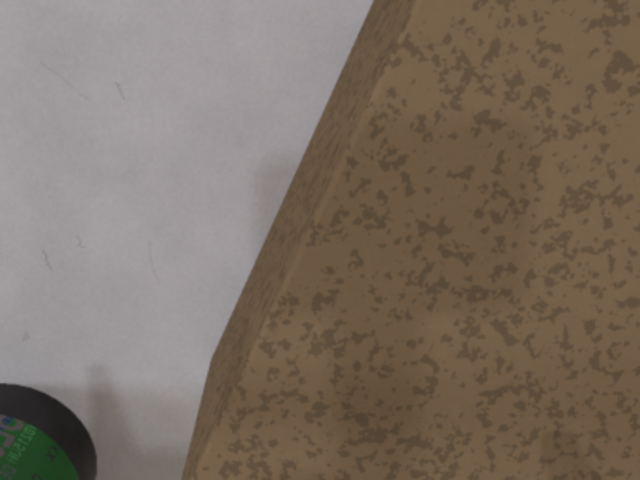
Input: Taking the box at <508, 251> as the closer one, how much farther is pixel <66, 252>? I need it in inches. Format: JSON
Output: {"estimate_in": 2.6}
Input: What is the depth value of pixel <47, 304>? I need it in inches. Format: JSON
Output: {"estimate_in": 7.2}
Input: Which one is more distant from the lens: pixel <601, 142> or pixel <8, 101>? Format: JSON
Output: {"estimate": "pixel <8, 101>"}
Input: Tell me if pixel <423, 296> is nearer to the camera than 3 inches. Format: JSON
Output: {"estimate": false}
Input: Pixel <579, 364> is how far from the camera? I need it in inches. Format: JSON
Output: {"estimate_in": 4.7}
Input: What is the Euclidean distance between the box at <508, 251> and pixel <527, 22>? I need it in inches. Format: JSON
Output: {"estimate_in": 1.4}
Input: Q: distance between pixel <47, 304> and pixel <579, 364>? I need it in inches. Format: JSON
Output: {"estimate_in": 5.3}
